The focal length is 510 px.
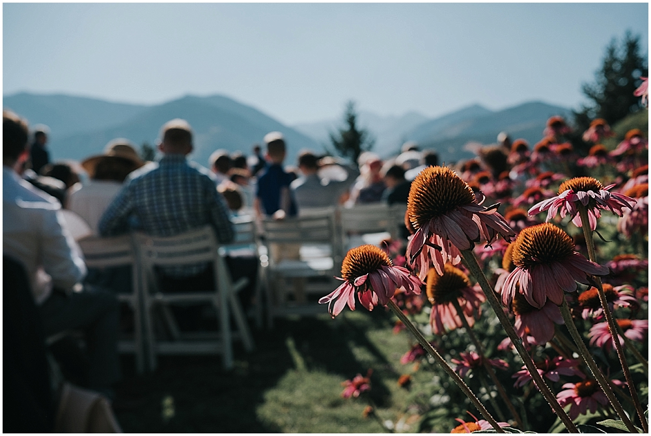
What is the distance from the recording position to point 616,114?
17656 millimetres

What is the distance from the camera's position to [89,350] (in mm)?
3074

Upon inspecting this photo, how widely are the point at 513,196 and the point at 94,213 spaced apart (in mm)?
3237

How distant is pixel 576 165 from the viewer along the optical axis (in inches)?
161

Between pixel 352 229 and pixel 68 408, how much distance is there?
3.00 m

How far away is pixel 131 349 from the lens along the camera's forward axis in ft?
12.8

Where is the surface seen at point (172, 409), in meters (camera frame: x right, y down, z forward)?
(-0.92, 1.15, 3.05)

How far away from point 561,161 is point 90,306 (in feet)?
10.7

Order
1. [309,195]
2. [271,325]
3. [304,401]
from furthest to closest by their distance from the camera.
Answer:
[309,195] > [271,325] > [304,401]

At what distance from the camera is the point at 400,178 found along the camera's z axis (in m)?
4.55

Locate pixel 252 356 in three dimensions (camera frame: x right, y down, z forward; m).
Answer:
(-0.57, 1.09, 3.98)

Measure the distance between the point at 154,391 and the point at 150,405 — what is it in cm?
26

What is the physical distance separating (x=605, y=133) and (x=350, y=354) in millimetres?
2738

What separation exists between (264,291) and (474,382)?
12.8ft

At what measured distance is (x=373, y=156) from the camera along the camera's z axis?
5.88 meters

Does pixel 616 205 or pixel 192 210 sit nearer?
pixel 616 205

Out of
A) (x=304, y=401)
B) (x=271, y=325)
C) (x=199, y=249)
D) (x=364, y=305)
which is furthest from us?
(x=271, y=325)

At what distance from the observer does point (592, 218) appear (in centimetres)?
92

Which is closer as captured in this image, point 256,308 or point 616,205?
point 616,205

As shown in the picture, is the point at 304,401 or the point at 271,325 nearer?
the point at 304,401

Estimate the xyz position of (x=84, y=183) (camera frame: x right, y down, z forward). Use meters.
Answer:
(-2.05, -0.30, 4.33)

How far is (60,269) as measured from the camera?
2.66m

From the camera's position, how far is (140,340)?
3.85m
